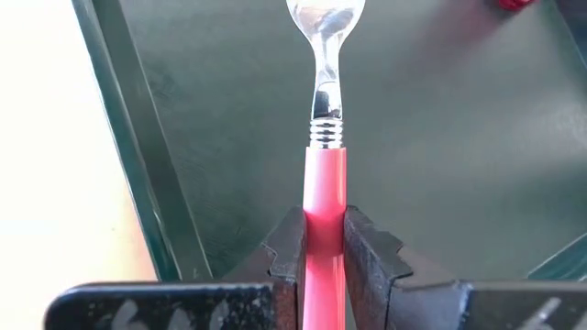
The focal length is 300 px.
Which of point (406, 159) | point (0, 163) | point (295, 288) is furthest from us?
point (406, 159)

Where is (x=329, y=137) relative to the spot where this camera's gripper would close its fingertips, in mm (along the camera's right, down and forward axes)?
(1, -29, -15)

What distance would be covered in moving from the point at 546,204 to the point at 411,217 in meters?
0.13

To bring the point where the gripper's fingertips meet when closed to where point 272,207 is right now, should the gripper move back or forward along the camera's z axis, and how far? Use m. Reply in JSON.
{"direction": "forward", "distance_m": 0.065}

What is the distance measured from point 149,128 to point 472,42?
264 millimetres

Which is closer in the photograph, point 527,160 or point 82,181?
point 82,181

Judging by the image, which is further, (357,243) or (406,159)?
(406,159)

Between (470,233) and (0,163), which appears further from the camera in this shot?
(470,233)

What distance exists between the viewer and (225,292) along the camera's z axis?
0.114ft

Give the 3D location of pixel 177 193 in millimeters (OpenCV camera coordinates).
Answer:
(-64, 14, 160)

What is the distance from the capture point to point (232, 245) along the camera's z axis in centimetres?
16.3

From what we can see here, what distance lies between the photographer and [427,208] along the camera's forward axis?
0.679 feet

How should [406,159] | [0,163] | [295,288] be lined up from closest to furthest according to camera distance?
[295,288], [0,163], [406,159]

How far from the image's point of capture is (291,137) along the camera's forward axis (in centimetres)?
18.7

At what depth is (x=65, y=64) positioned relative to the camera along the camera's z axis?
0.510ft

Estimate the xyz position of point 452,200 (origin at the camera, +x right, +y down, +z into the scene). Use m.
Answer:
(0.113, 0.023, 0.214)

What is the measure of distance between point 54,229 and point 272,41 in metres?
0.16

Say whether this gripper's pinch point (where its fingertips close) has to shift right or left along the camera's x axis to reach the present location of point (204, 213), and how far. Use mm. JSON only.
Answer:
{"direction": "left", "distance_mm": 60}

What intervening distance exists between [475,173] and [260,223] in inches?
6.62

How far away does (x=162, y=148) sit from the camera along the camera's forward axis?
0.16 metres

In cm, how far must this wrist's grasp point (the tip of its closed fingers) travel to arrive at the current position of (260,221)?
6.9

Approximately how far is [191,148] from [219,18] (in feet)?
0.28

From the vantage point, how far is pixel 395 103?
0.710 feet

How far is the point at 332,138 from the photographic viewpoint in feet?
0.31

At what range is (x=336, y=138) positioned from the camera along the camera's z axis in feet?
0.31

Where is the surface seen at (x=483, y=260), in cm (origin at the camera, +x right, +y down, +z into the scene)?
(13.5, 6.7, 21.2)

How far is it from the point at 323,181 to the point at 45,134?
0.15 metres
